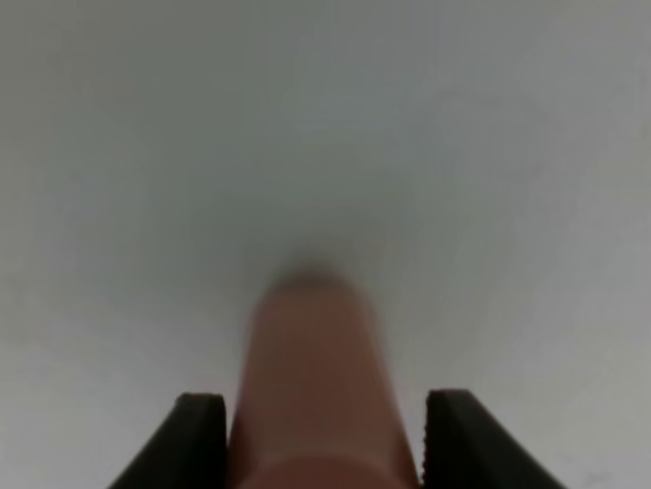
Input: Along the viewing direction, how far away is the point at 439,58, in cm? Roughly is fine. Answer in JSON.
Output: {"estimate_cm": 16}
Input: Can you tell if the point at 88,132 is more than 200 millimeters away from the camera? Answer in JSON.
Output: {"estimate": false}
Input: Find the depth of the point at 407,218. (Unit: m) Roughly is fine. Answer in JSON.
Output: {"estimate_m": 0.17}
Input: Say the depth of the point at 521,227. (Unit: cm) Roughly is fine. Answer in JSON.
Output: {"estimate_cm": 17}
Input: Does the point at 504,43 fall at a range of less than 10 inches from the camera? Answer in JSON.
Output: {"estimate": true}
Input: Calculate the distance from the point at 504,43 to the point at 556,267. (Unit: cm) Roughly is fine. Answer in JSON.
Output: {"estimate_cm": 5}
